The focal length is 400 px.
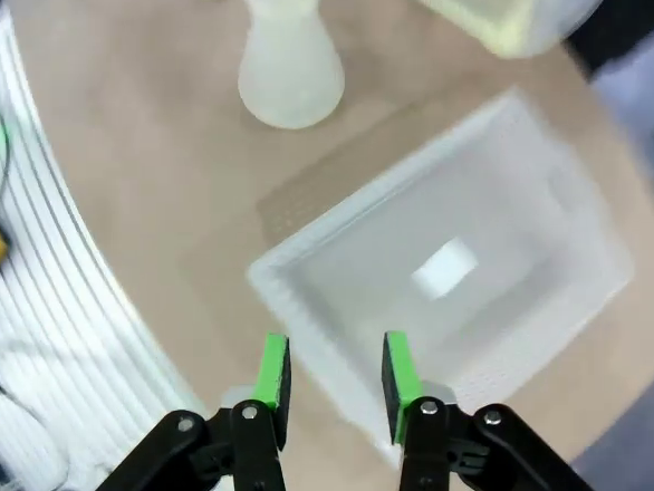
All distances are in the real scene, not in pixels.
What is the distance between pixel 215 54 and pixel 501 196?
0.336 meters

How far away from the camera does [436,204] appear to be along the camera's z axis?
390 mm

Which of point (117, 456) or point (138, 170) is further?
point (117, 456)

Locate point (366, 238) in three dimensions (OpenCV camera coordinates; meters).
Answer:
(0.038, -0.007, 0.387)

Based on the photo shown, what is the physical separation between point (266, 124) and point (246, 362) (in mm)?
236

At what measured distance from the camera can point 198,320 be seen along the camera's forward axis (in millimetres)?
380

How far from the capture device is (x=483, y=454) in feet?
0.295

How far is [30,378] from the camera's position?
0.512 meters

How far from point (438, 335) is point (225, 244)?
8.90 inches

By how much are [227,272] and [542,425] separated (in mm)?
383

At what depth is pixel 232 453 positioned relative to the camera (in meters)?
0.093

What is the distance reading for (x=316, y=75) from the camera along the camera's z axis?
319 mm

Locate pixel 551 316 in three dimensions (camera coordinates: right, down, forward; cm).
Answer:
(24.3, 7.5, 38.6)

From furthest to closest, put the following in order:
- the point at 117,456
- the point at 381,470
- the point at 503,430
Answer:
the point at 117,456
the point at 381,470
the point at 503,430

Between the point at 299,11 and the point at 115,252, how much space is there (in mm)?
297

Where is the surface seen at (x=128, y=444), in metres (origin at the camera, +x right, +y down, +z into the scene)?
(-0.300, 0.300, 0.510)

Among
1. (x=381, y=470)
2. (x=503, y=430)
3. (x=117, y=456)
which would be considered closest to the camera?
(x=503, y=430)

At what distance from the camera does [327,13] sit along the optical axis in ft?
1.295

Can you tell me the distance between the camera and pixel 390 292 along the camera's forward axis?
38.5 centimetres

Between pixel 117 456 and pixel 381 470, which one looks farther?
pixel 117 456

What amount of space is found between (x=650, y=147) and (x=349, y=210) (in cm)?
171.0

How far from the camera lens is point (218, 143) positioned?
0.387 m

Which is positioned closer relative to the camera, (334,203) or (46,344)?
(334,203)
